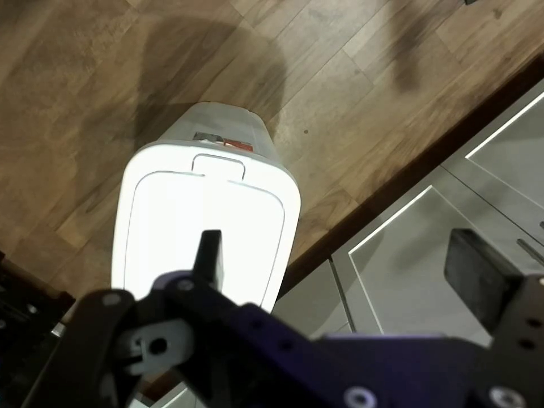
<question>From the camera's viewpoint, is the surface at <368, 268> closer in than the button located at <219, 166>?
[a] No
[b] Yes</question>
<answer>[a] No</answer>
